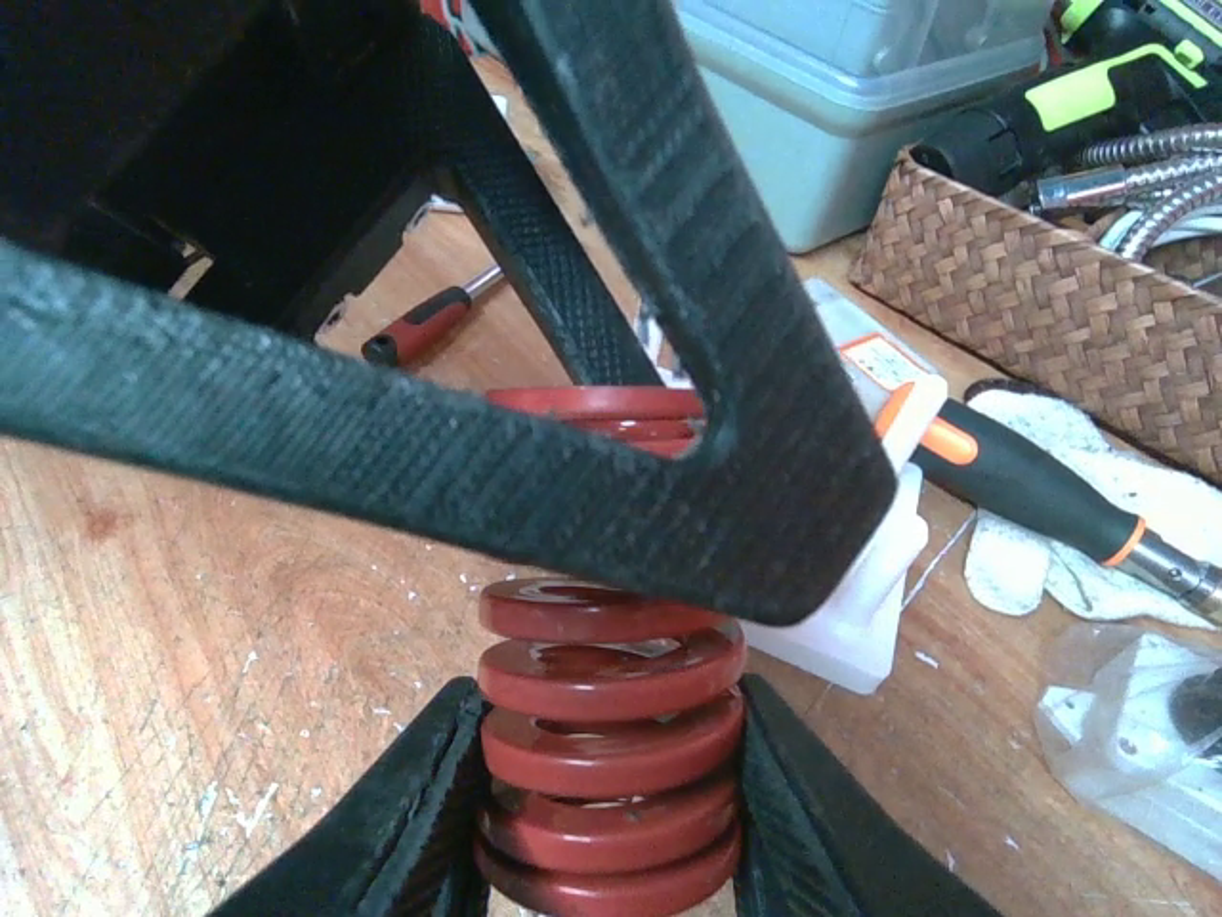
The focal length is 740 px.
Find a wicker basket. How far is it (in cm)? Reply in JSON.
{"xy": [1070, 304], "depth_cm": 38.0}
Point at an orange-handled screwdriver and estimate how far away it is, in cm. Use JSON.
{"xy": [1030, 480], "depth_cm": 32.2}
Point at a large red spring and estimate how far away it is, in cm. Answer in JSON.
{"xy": [610, 763], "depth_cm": 7.3}
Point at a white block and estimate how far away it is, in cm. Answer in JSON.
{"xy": [869, 575], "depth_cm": 28.6}
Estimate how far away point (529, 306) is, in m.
0.104
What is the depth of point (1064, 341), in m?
0.389
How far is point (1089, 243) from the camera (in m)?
0.363
